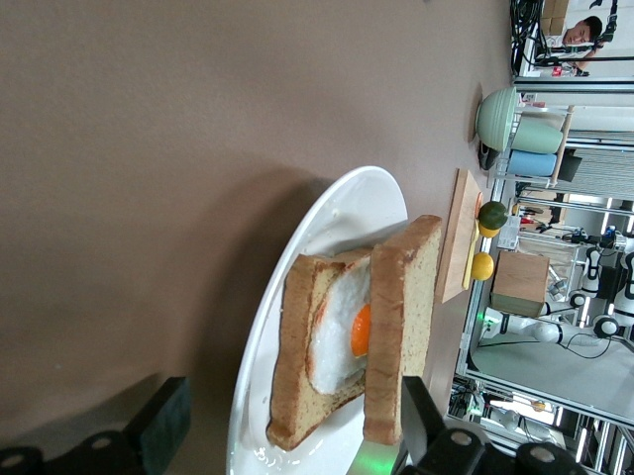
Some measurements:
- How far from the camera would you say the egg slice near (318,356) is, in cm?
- Approximately 22.0 cm.
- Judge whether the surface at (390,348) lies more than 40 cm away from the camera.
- No.
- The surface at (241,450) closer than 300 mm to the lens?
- Yes.
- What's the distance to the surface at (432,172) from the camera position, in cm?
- Its depth is about 48.6 cm.
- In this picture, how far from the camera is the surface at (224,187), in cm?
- That's 16.1 cm.
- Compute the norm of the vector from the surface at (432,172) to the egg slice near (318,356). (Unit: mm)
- Best guess: 339 mm.
